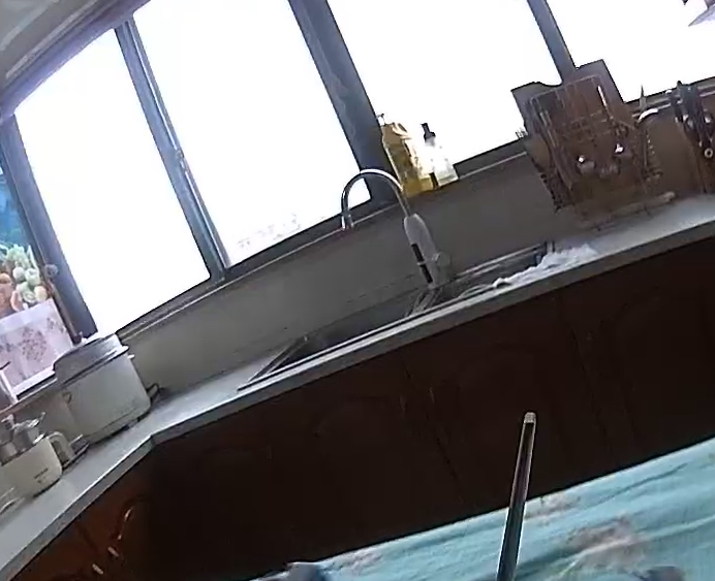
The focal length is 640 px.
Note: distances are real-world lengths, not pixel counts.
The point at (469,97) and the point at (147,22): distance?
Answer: Around 3.7 feet.
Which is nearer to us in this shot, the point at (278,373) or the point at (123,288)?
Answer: The point at (278,373).
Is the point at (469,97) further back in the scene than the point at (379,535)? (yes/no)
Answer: Yes.
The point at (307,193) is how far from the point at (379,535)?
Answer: Around 3.4 feet.
